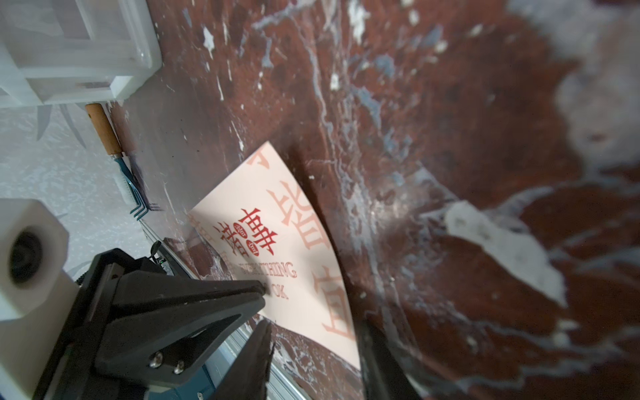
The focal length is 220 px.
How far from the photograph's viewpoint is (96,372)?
0.109 metres

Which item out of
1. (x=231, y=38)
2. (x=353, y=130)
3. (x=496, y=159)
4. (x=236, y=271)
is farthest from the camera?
(x=236, y=271)

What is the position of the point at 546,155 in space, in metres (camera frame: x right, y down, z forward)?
(0.044, -0.008, 0.042)

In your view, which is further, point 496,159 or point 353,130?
point 353,130

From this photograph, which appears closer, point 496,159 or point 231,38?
point 496,159

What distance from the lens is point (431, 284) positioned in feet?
0.220

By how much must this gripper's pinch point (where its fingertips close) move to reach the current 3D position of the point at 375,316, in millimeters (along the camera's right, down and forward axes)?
(24, -8, -6)

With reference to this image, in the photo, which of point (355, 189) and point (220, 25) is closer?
point (355, 189)

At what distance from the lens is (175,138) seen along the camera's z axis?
18.4 centimetres

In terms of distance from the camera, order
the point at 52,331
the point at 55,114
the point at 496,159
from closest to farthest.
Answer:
1. the point at 496,159
2. the point at 52,331
3. the point at 55,114

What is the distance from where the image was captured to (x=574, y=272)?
45 millimetres

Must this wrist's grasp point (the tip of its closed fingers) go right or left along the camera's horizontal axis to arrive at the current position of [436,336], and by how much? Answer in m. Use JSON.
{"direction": "right", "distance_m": 0.039}

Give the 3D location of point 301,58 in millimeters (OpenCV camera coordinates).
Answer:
(-4, -43, 73)

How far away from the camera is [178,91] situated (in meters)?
0.150

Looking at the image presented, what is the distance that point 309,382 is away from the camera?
0.522 ft

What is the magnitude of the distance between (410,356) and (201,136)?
0.158 meters

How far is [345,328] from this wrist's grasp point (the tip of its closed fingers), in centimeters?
1.6

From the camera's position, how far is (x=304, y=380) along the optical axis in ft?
0.539

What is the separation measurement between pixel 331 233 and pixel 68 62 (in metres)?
0.171

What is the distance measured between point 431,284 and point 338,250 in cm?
3.5

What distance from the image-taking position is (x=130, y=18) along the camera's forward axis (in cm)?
14.0

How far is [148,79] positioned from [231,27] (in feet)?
0.458

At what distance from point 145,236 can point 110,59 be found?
65.3cm

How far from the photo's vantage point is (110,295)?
13.1 centimetres

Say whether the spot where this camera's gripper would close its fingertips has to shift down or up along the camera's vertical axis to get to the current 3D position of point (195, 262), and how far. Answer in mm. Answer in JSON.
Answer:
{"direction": "down", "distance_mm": 24}

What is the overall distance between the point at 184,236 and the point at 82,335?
0.180 metres

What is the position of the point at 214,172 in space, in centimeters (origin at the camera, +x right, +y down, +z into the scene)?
(-6.7, -1.8, 15.3)
